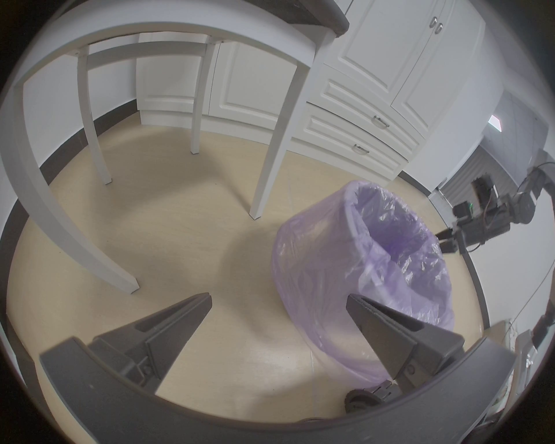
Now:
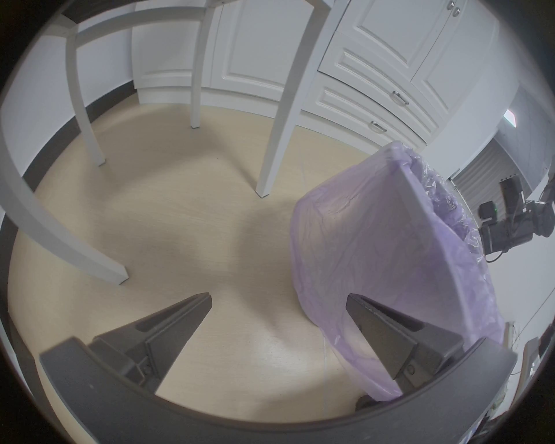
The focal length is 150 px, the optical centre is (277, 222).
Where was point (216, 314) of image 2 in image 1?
[217, 318]
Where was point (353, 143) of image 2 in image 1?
[338, 165]
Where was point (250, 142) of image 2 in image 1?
[244, 169]
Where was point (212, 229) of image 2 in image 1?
[212, 247]
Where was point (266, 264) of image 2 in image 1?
[258, 276]
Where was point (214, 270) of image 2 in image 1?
[215, 281]
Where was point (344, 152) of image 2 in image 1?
[329, 174]
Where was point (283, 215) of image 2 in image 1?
[272, 235]
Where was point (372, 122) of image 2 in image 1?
[355, 145]
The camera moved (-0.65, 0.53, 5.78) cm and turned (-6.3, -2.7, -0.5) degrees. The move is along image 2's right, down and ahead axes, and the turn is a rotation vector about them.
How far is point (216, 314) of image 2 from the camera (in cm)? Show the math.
In image 1: (217, 318)
Lens distortion: too large to triangulate
Depth ≈ 20.2 cm
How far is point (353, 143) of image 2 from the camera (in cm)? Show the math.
In image 1: (338, 165)
Lens distortion: too large to triangulate
Depth ≈ 70.2 cm
